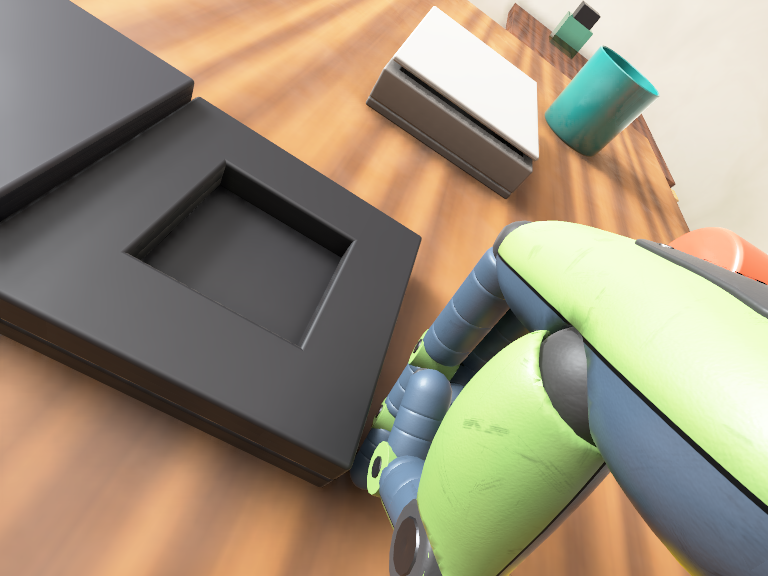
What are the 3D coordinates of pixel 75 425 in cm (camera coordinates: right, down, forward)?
(-10.1, 4.5, 14.2)

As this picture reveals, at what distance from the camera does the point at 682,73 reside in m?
2.096

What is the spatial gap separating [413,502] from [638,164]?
76.6 cm

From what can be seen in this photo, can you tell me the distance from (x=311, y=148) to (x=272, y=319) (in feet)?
0.494

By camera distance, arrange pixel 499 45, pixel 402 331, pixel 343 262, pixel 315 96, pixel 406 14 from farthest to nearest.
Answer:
1. pixel 499 45
2. pixel 406 14
3. pixel 315 96
4. pixel 402 331
5. pixel 343 262

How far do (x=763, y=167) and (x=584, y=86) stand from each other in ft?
8.208

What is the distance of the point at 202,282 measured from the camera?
0.181m

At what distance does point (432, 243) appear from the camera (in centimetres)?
29.8

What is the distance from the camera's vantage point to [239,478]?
0.514 ft

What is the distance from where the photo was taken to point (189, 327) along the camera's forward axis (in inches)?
5.91

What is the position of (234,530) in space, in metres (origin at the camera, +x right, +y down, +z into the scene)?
(-0.051, 0.082, 0.147)

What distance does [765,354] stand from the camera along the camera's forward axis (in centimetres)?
5.3

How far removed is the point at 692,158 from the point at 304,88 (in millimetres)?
2698

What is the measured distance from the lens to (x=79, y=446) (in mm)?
139

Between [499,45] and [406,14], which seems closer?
[406,14]

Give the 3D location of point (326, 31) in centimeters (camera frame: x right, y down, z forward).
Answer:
(-5.4, -24.3, 41.0)

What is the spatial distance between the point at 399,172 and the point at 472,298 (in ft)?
0.698

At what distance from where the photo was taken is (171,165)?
18.7cm

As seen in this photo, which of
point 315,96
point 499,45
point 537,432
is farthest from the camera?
point 499,45

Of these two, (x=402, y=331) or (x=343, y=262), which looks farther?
(x=402, y=331)

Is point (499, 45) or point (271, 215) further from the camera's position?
point (499, 45)

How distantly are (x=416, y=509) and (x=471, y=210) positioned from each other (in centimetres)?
28.1

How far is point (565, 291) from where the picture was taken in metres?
0.084
